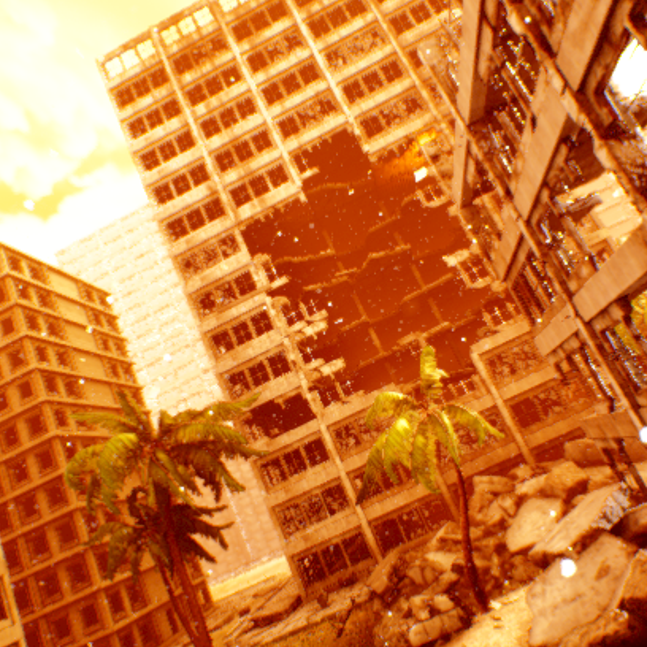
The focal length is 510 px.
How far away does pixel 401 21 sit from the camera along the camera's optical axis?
37799mm

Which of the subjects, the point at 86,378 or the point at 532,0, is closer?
the point at 532,0

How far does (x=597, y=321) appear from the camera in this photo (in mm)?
11772

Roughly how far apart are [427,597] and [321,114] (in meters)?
33.0

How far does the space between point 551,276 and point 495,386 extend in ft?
57.2

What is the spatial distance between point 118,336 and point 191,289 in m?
26.4

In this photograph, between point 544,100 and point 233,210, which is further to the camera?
point 233,210

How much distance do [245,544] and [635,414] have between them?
72.0m

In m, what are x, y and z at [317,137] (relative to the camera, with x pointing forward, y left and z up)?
(35.34, 0.31, 12.55)

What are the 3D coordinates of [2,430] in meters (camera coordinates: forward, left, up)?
(41.60, 25.99, -8.80)

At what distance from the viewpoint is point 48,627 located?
1450 inches

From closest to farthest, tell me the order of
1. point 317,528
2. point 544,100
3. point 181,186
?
point 544,100 → point 317,528 → point 181,186

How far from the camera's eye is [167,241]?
36035 mm

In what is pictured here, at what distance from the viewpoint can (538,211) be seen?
488 inches

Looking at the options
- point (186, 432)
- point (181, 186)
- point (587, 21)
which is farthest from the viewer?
point (181, 186)

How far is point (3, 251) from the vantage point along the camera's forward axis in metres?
46.0

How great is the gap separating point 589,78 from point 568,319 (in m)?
6.75

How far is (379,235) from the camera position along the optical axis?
3949 centimetres

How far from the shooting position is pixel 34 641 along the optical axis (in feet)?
135

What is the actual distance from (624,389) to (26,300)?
4738 centimetres

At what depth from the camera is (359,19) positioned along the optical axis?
3690cm

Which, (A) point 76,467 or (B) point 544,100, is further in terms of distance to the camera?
(A) point 76,467

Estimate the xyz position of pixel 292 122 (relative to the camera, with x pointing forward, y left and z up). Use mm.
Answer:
(38058, 2177, 14509)
